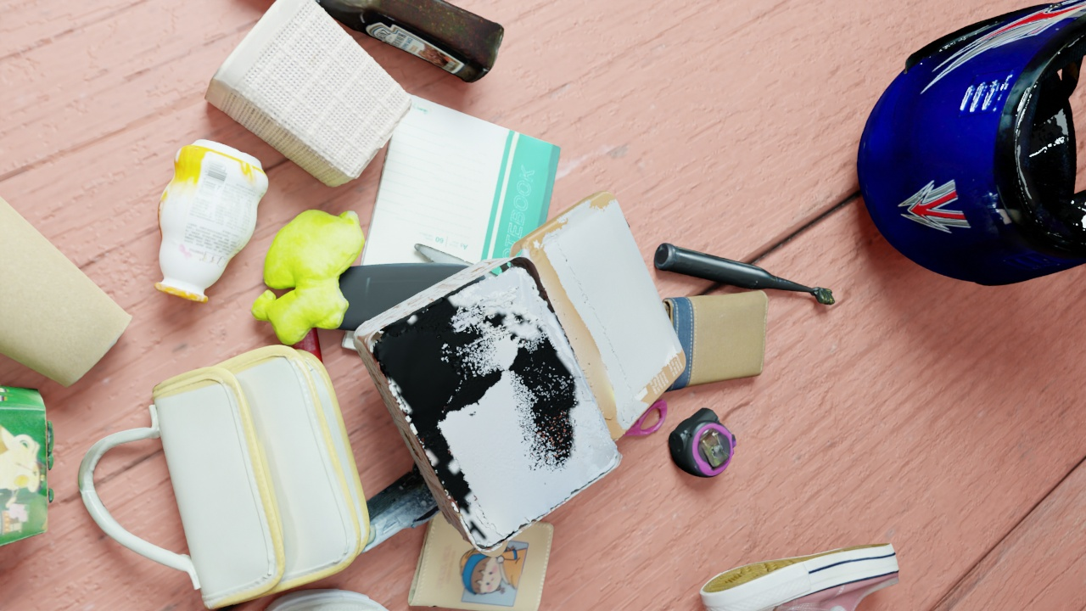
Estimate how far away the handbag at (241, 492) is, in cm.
53.6
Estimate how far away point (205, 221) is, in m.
0.512
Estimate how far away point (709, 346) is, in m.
0.722
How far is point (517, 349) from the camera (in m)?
0.542
